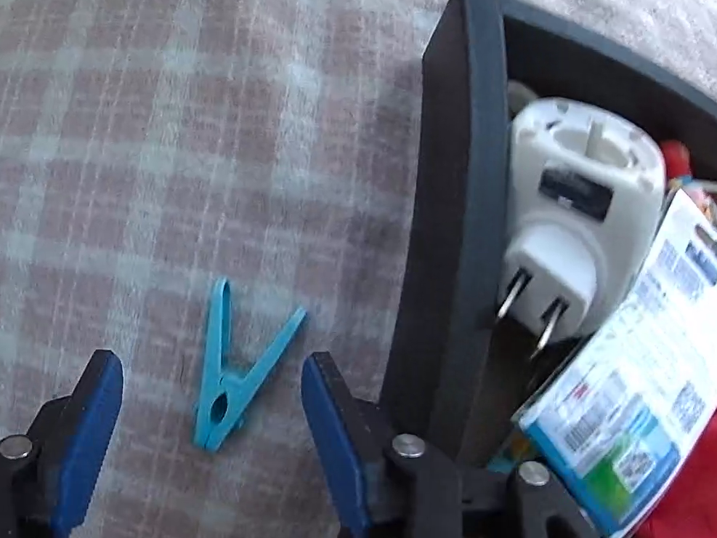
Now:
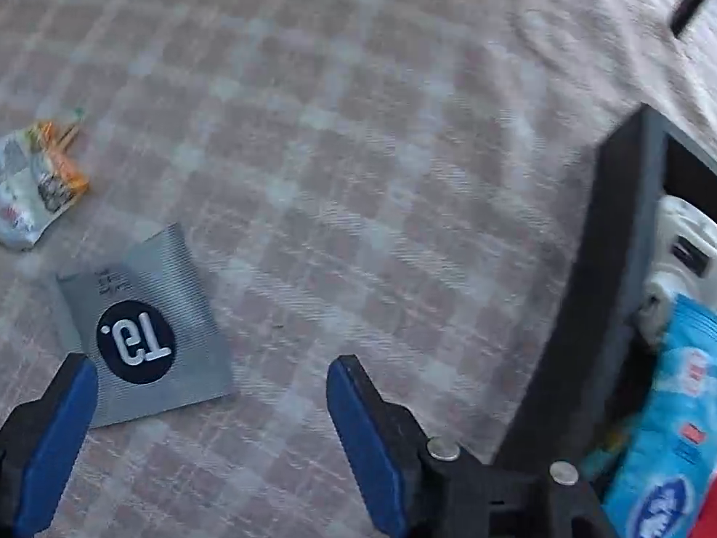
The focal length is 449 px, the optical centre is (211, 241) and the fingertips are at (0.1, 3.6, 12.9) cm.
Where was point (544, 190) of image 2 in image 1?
[342, 147]
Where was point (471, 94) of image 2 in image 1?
[220, 54]
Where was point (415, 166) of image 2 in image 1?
[159, 170]
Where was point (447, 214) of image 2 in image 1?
[210, 219]
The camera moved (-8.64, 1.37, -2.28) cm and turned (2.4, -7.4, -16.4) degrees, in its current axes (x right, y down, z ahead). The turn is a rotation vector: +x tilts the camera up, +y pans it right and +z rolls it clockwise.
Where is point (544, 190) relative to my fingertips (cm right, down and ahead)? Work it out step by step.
Match in image 1: (342, 147)
Lens distortion: too large to triangulate
Depth ≈ 17.2 cm
Right of the camera ≈ 16.1 cm
Down from the camera ≈ -2.4 cm
Offset = (right, down, depth) - fingertips = (16.1, -2.4, 17.2) - (0.1, 3.6, 12.9) = (16.0, -6.0, 4.3) cm
If I closed now, would that point be between the fingertips? no
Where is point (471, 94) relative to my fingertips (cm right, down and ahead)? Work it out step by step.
Match in image 1: (220, 54)
Lens distortion: too large to triangulate
Depth ≈ 19.1 cm
Right of the camera ≈ 13.1 cm
Down from the camera ≈ -7.4 cm
Offset = (right, down, depth) - fingertips = (13.1, -7.4, 19.1) - (0.1, 3.6, 12.9) = (13.0, -11.0, 6.2) cm
If I closed now, would that point be between the fingertips? no
